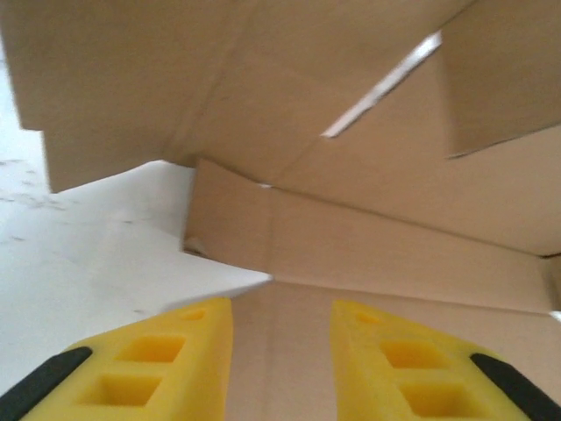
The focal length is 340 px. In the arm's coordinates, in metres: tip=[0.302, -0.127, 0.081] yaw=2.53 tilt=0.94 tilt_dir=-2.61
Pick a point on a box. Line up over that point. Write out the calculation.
Box: at (422, 214)
Where the gripper would land: (204, 316)
Error right in the picture ≈ 0.135 m
Error up in the picture ≈ 0.065 m
Picture right, in the arm's axes = (cos(yaw), sin(yaw)) = (cos(2.53), sin(2.53)) = (-0.819, 0.574)
Picture up, in the arm's axes = (-sin(yaw), cos(yaw)) = (-0.574, -0.819)
Move = error right × picture right + error up × picture up = 0.135 × (-0.819, 0.574) + 0.065 × (-0.574, -0.819) = (-0.148, 0.024) m
New position = tip + move = (0.302, -0.127) + (-0.148, 0.024) = (0.154, -0.103) m
Distance to move = √((-0.148)² + 0.024²) = 0.150 m
Already lined up (within 0.02 m)? 0.150 ≥ 0.02, so no
